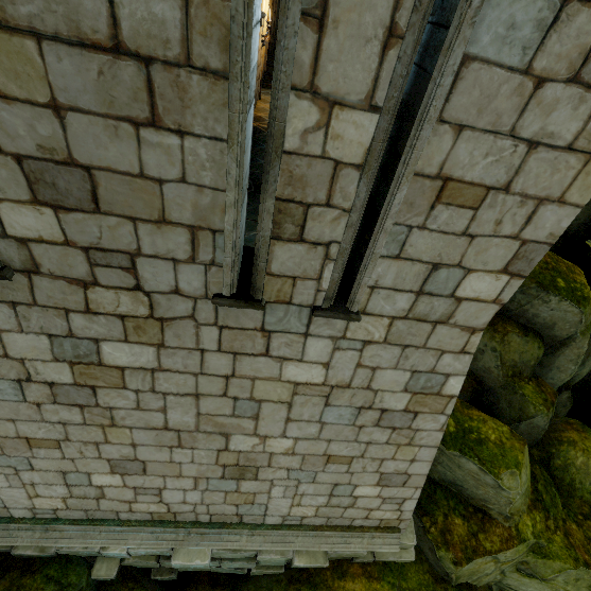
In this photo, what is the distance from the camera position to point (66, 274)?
3.13m

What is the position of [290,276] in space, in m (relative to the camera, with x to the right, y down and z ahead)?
(-0.04, -0.17, 3.11)

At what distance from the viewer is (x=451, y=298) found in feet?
10.8

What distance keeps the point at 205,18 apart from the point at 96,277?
88.0 inches

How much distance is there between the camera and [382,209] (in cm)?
270

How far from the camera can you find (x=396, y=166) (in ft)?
8.26

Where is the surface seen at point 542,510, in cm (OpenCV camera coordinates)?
(527, 459, 684)

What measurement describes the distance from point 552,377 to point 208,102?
34.3 feet

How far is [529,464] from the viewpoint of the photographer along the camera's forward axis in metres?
7.34

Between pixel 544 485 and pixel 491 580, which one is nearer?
pixel 491 580

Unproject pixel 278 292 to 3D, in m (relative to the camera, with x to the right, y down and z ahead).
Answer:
(-0.16, -0.03, 3.24)

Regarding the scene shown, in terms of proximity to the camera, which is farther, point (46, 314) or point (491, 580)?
point (491, 580)

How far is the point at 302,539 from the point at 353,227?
5.69 m

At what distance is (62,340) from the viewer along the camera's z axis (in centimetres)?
352

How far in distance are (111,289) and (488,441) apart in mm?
7363

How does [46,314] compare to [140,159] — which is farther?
[46,314]

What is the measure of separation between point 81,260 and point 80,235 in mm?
273

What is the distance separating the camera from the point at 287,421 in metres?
4.31

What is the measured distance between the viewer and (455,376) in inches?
155

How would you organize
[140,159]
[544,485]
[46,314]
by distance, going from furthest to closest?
1. [544,485]
2. [46,314]
3. [140,159]

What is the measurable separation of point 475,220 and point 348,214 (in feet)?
3.41

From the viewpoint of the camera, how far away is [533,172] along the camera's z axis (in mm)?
2460

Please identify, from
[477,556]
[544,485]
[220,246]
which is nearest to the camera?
[220,246]
